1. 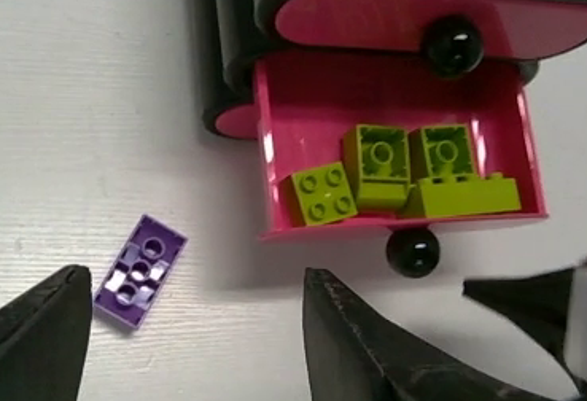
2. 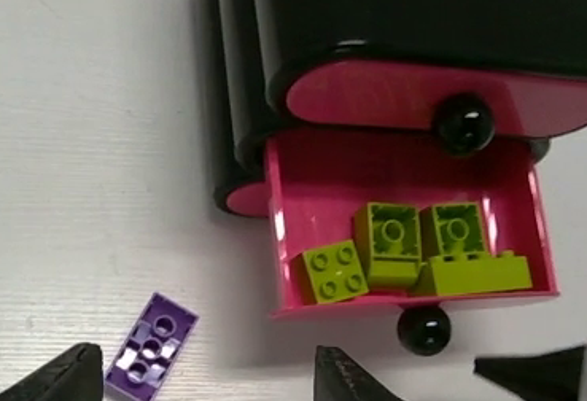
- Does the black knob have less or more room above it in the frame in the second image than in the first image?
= more
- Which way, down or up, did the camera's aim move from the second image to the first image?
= down
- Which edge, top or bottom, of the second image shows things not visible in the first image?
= top
